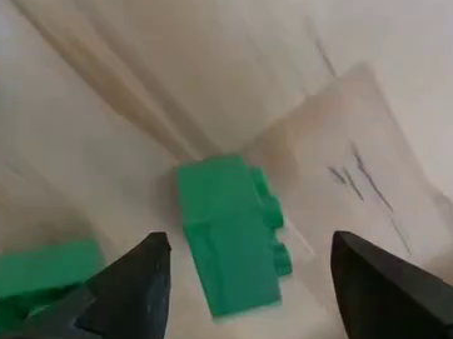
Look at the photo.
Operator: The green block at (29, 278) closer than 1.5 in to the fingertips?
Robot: No.
